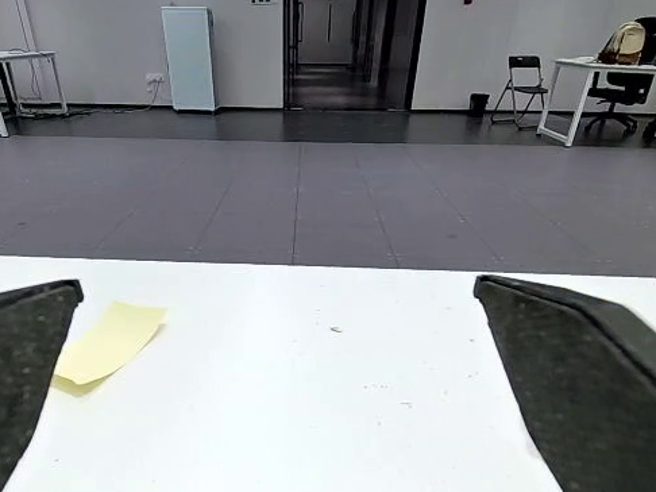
Estimate, in the real 3D scene, the distance from pixel <204, 408> to pixel <497, 439>. Measure in m. No need to be exact. Format: JSON
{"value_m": 0.17}
Give me the depth of pixel <269, 365>. Measure in m. No need to be exact. Format: JSON
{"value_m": 0.28}
Where in the image can you see a yellow note? Format: JSON
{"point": [110, 342]}
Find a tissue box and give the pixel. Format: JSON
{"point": null}
